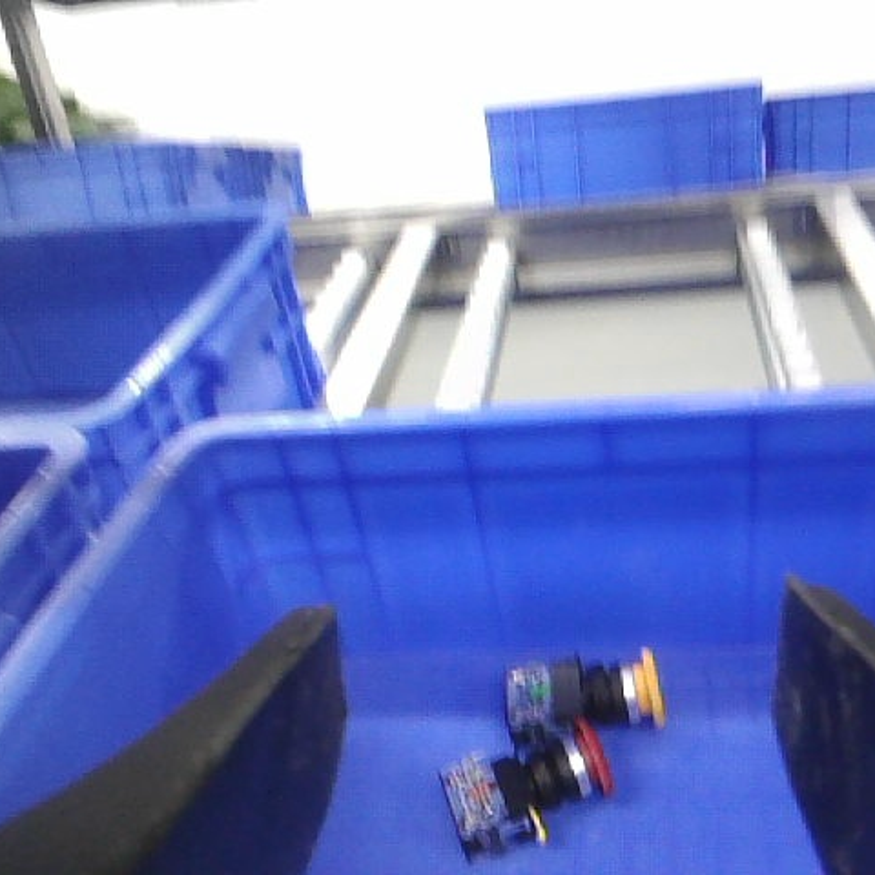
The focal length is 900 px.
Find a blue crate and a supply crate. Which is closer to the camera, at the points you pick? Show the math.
Blue crate: at (660, 144), depth ≈ 141.1 cm
Supply crate: at (28, 518), depth ≈ 40.6 cm
Compare the depths: 40.6 < 141.1
Closer to the camera: supply crate
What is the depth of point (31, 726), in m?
0.32
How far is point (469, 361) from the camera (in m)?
0.85
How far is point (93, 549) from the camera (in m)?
0.38
